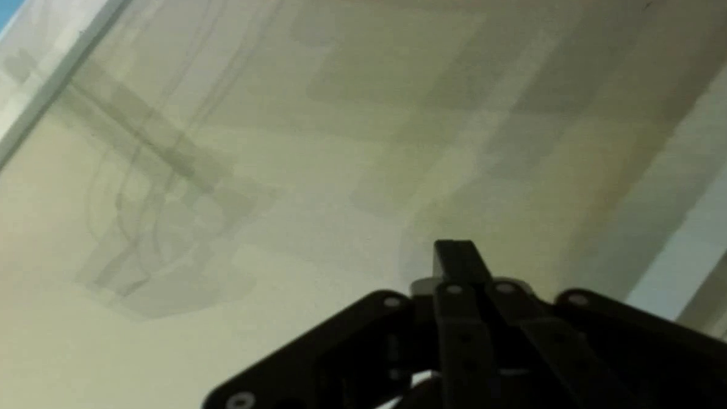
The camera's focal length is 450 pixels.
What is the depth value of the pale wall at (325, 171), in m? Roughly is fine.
0.54
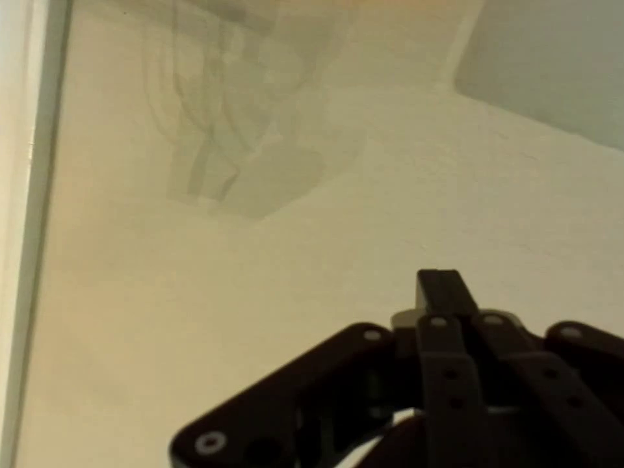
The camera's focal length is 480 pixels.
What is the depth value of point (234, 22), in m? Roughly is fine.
0.42
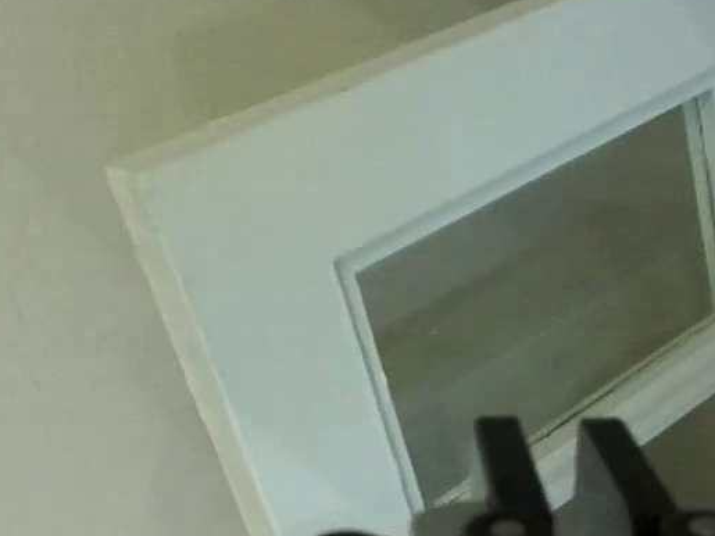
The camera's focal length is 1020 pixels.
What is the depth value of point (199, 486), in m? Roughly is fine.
0.44
